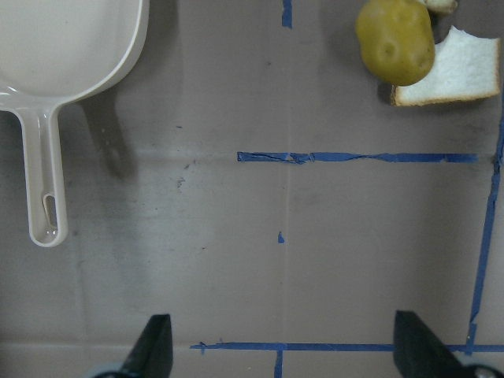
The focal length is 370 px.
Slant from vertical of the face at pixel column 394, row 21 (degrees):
77
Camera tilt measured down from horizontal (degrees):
78
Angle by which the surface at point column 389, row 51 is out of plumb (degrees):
68
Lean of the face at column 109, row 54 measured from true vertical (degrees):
88
